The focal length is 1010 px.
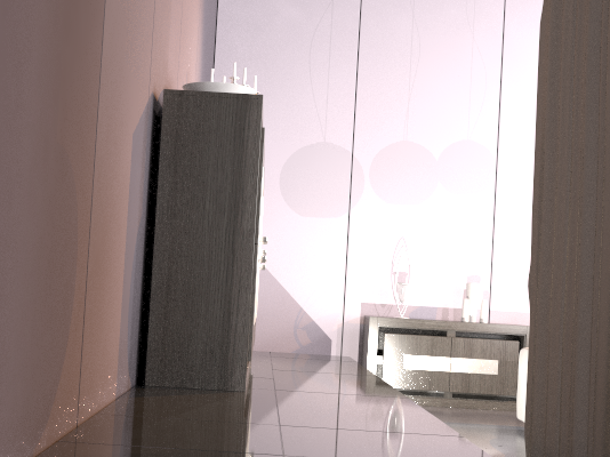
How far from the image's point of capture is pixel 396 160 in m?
7.07

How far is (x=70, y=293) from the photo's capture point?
229 centimetres

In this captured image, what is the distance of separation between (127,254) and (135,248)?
19 cm

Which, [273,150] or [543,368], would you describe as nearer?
[543,368]

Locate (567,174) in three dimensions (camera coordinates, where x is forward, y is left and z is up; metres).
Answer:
(2.50, -0.64, 0.13)

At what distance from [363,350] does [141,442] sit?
15.2ft

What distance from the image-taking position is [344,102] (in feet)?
23.2

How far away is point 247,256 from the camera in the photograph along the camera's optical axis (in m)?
3.64

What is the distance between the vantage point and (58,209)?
2.11 meters

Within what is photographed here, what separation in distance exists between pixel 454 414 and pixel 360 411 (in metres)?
3.12

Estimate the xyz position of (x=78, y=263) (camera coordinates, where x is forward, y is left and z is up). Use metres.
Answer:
(2.36, 0.54, -0.08)

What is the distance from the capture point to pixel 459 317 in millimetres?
7015

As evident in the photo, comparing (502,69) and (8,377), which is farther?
(502,69)

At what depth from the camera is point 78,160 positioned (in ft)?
7.53

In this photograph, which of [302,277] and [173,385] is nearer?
[173,385]

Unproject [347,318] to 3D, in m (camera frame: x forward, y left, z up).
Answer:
(6.98, -0.29, -0.62)

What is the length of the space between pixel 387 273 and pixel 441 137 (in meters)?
1.01

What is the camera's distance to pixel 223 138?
12.0 feet

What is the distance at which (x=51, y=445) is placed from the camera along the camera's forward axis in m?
2.17

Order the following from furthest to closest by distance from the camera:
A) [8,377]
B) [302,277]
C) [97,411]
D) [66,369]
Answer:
[302,277]
[97,411]
[66,369]
[8,377]

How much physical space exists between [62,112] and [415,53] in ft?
17.3

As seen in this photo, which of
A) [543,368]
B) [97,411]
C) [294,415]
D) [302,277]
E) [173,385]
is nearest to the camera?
[543,368]

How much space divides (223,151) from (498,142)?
12.6ft
